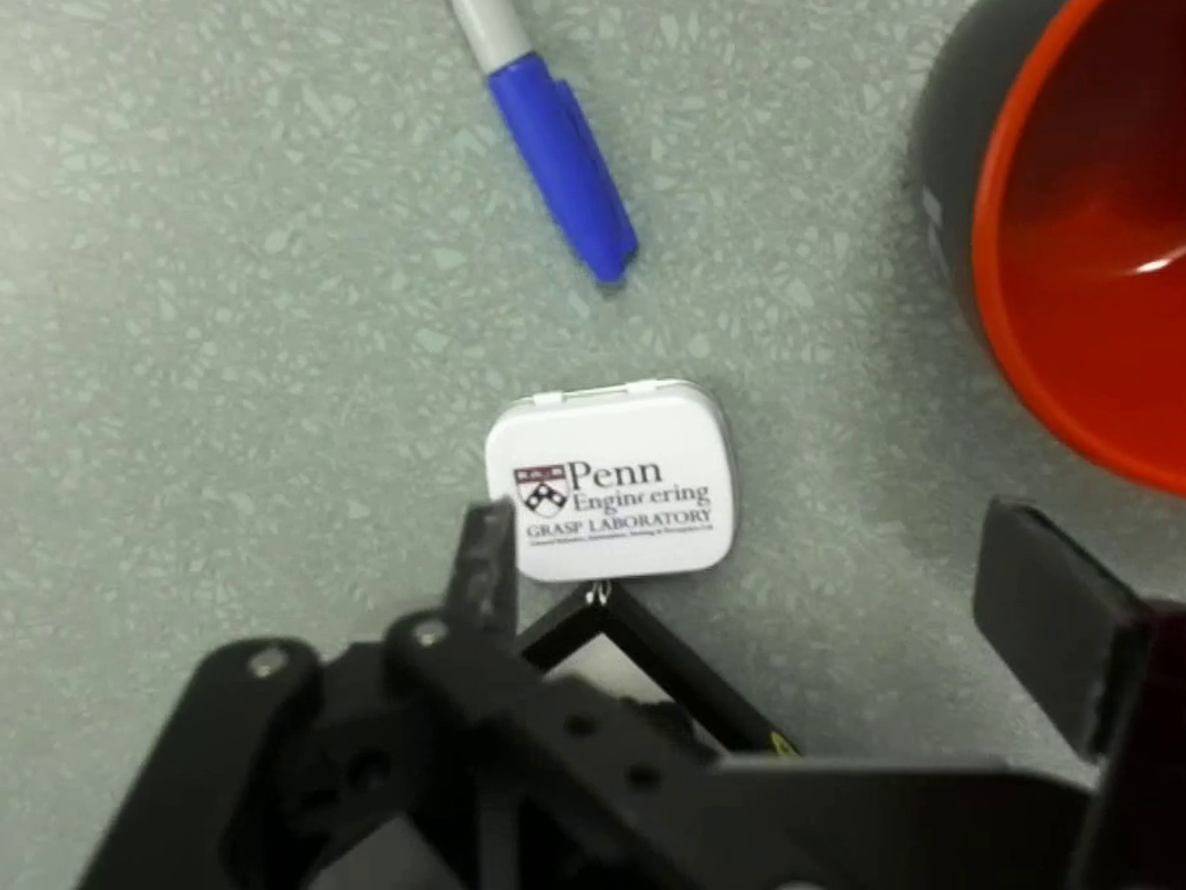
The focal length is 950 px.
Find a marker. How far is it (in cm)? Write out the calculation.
Location: (542, 112)
Edges: (506, 125), (573, 93)
Size in pixels = √((573 − 506)² + (125 − 93)²) = 74 px
Physical size ≈ 1.6 cm
Depth = focal length × physical size ÷ size in pixels = 950 × 1.6 ÷ 74 = 20.5 cm
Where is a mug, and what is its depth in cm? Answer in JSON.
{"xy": [1150, 138], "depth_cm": 19.2}
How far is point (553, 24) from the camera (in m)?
0.205
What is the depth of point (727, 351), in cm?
23.1
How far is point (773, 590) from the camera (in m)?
0.257
